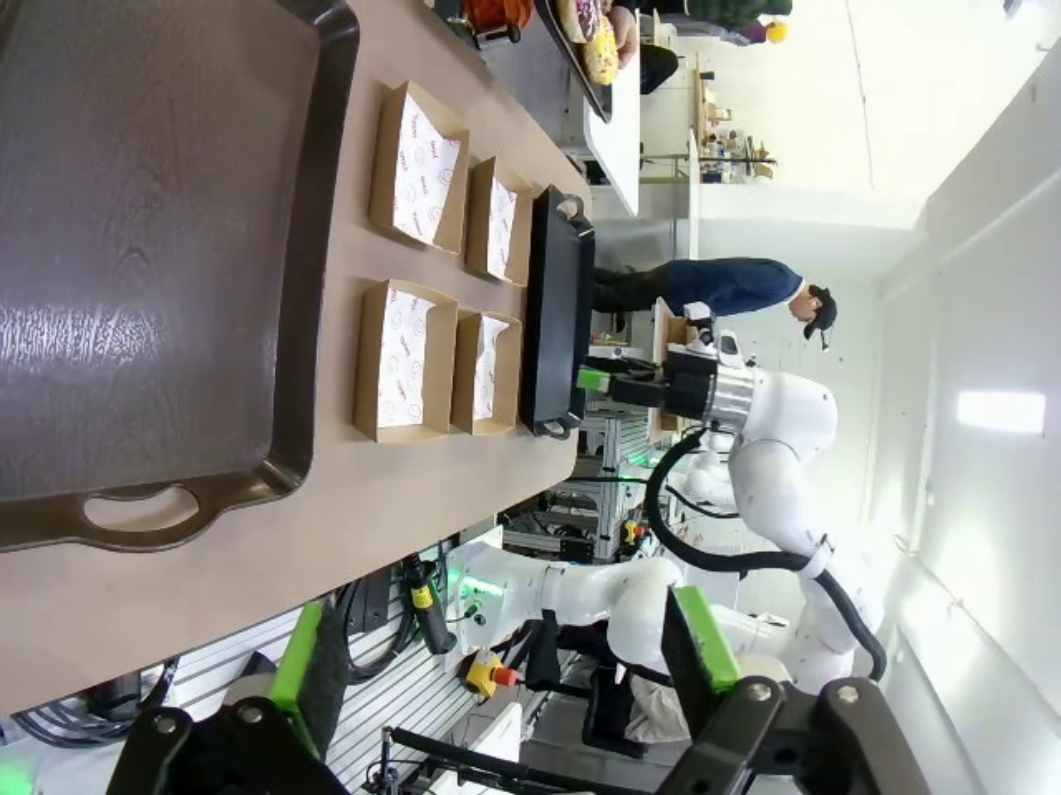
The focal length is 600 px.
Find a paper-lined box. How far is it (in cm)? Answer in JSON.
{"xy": [406, 343], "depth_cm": 59.3}
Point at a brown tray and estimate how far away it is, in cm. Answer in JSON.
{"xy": [171, 128], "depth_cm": 29.7}
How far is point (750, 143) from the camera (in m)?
4.118
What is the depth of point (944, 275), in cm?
316.3
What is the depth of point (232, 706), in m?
0.086
